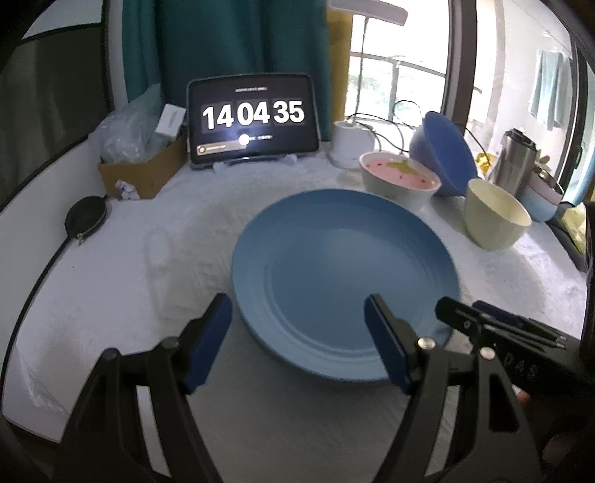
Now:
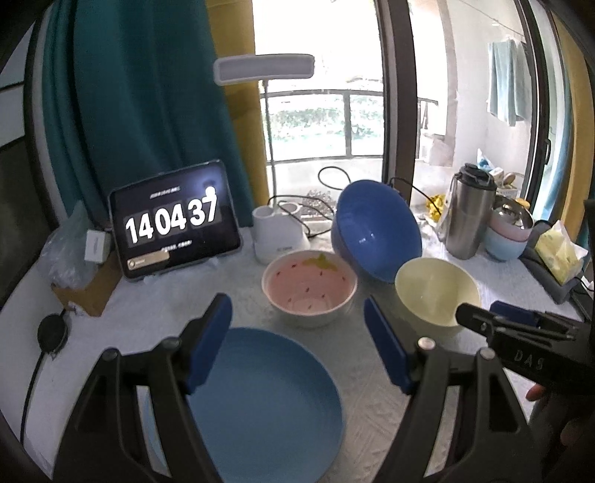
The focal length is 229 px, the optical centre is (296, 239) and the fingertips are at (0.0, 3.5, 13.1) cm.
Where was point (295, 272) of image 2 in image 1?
[380, 170]
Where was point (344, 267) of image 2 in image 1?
[424, 171]
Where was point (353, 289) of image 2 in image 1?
[435, 185]
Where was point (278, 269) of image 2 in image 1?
[367, 162]
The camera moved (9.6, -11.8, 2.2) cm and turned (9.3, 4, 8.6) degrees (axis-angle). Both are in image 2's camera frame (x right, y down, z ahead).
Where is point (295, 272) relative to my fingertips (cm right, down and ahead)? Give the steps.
Same point in image 1: (380, 170)
Lens distortion: too large to triangulate
Estimated depth ≈ 33.1 cm
Right of the camera ≈ 0.0 cm
Down from the camera ≈ 4.9 cm
Offset = (right, down, depth) - fingertips = (0.0, 4.9, 33.1) - (0.0, 3.5, 13.1) = (0.0, 1.4, 20.0) cm
Would closing now pinch that exact spot? no
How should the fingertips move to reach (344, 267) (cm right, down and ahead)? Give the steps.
Same point in image 1: (424, 171)
Lens distortion: too large to triangulate
Estimated depth ≈ 30.4 cm
Right of the camera ≈ 6.5 cm
Down from the camera ≈ 3.8 cm
Offset = (right, down, depth) - fingertips = (6.5, 3.8, 30.4) - (0.0, 3.5, 13.1) = (6.5, 0.3, 17.3) cm
Would closing now pinch that exact spot? no
